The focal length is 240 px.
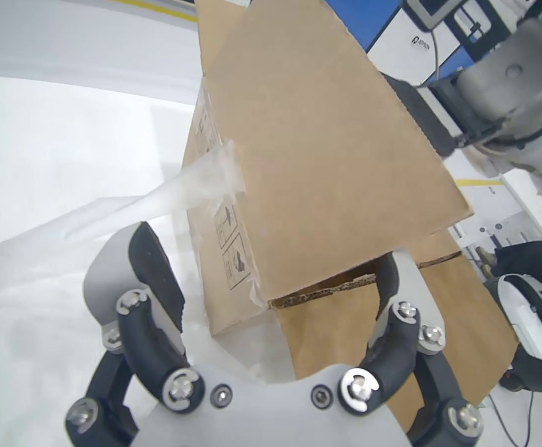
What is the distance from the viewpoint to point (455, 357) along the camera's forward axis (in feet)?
0.61

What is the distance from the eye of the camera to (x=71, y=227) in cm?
26.9

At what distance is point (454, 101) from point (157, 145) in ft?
1.22

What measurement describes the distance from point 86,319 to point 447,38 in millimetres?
4071

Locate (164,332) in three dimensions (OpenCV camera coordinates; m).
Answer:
(-0.035, 0.036, 0.077)

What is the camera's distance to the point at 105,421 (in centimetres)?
6.0

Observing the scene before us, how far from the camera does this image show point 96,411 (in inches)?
2.39

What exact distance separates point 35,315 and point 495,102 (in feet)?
1.35

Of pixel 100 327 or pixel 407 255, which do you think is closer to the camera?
pixel 407 255

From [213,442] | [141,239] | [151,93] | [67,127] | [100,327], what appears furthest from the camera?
[151,93]

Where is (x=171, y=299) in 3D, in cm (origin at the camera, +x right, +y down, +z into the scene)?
(-4.2, 3.2, 9.8)

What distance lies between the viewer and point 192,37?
5.281ft

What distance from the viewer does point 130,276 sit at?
0.270 feet

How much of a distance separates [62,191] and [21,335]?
0.17 m

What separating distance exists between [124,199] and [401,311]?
339mm

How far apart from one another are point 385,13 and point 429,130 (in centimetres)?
309.3

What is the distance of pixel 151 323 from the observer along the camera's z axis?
0.241ft

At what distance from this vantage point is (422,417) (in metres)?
0.07

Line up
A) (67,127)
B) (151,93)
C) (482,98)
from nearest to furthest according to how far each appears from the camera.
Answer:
(482,98) → (67,127) → (151,93)

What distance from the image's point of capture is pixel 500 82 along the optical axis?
0.433ft

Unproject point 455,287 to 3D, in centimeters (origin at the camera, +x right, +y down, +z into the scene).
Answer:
(19.8, 6.9, 24.7)

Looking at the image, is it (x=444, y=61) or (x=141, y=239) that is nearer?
(x=141, y=239)

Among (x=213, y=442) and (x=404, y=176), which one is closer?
(x=213, y=442)
